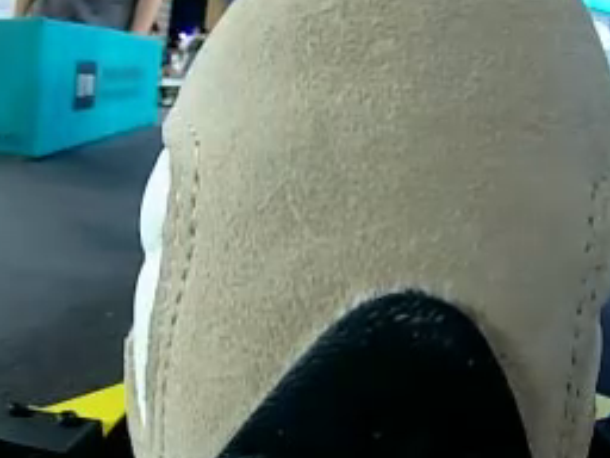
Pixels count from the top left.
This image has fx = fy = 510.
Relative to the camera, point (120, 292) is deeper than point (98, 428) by 14.6cm.
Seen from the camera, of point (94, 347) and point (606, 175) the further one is point (94, 347).
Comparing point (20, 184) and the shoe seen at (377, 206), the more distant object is point (20, 184).
